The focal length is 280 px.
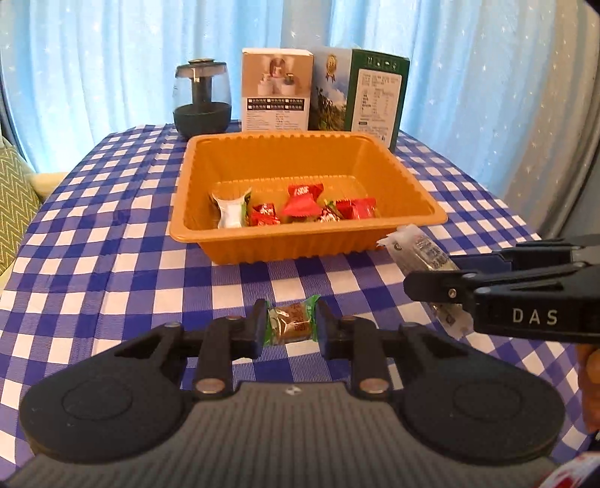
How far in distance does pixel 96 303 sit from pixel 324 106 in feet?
1.684

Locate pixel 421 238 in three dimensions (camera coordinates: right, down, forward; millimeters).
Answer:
(90, 1, 180)

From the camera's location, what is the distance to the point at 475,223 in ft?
1.220

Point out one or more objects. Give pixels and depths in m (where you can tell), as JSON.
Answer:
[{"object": "white box", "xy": [276, 88], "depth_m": 0.477}, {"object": "green box", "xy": [375, 96], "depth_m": 0.444}, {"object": "white-and-green packet", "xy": [231, 208], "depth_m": 0.307}, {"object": "dark glass jar", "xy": [201, 100]}, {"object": "green wrapper", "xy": [291, 324]}, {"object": "orange tray", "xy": [308, 240]}]

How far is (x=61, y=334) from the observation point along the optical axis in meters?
0.185

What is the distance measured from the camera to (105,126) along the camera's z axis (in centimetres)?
78.5

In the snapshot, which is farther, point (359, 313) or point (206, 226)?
point (206, 226)

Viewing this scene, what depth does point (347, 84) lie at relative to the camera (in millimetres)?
422

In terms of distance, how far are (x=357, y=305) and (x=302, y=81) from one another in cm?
42.6

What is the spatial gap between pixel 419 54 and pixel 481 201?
559 millimetres

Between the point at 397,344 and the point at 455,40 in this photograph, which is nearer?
the point at 397,344

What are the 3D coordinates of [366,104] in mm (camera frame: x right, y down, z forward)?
(132, -238, 450)

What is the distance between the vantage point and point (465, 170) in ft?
2.814

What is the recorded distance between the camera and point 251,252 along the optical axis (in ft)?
0.865

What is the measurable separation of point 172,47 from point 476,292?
2.976 feet

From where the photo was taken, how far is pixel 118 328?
0.673 ft

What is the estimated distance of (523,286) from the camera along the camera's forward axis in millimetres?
86

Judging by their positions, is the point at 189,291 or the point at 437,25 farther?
the point at 437,25
